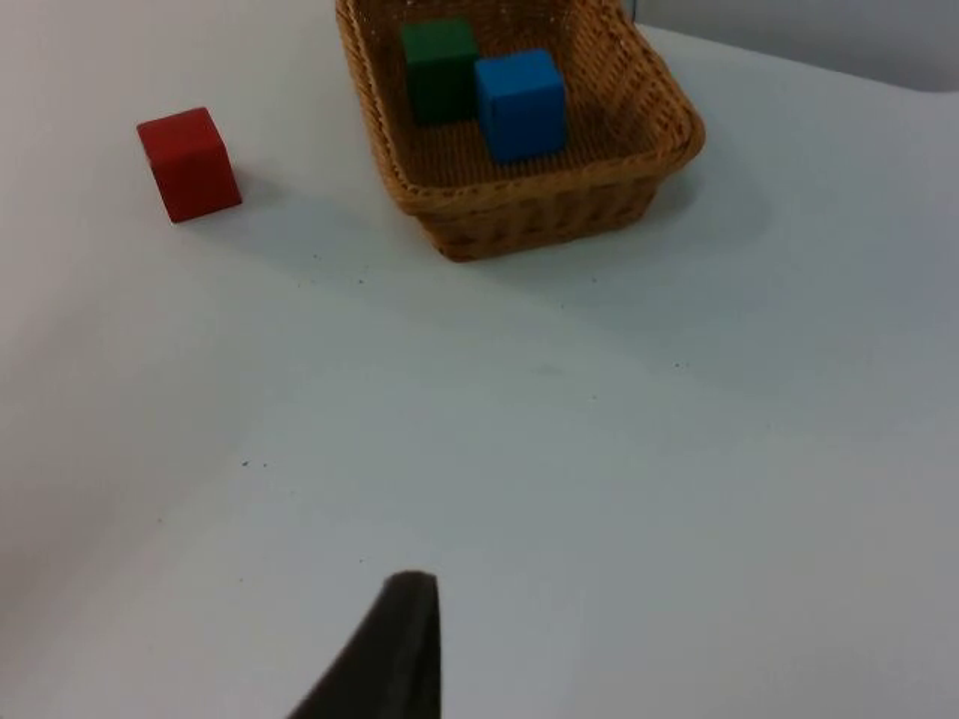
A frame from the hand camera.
Check whether the red cube at pixel 185,146 measures more than 0.021 m from side to side.
a: Yes b: No
a
Let me know the length of the red cube at pixel 185,146.
a: 0.190 m b: 0.093 m c: 0.065 m d: 0.133 m
c
how far between the basket at pixel 634,128 and the blue cube at pixel 520,96
a: 0.329 m b: 0.081 m c: 0.163 m
b
Edge to edge, how wide is the blue cube at pixel 520,96?
a: 0.101 m b: 0.059 m
b
What's the camera depth reading for the green cube at pixel 441,51?
a: 1.176 m b: 0.335 m c: 2.204 m d: 0.628 m
d
Depth estimate for the red cube at pixel 185,146, please.
a: 0.255 m b: 0.589 m c: 0.387 m d: 0.895 m
b
